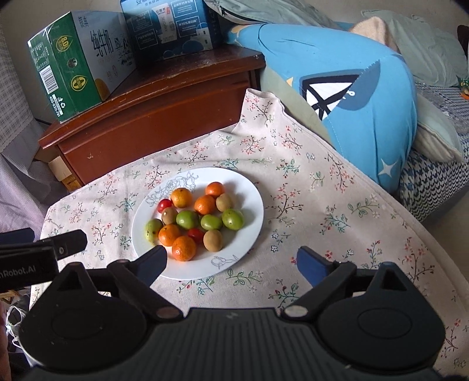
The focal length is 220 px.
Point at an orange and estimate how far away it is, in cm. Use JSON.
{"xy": [184, 248], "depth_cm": 26.1}
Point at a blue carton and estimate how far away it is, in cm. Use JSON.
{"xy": [165, 29], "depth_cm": 42.6}
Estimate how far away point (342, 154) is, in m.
0.235
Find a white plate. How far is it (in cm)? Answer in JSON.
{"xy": [205, 263], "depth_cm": 26.0}
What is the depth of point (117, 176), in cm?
42.0
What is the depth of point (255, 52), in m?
0.353
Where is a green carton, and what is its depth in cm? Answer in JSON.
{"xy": [82, 54], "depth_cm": 24.0}
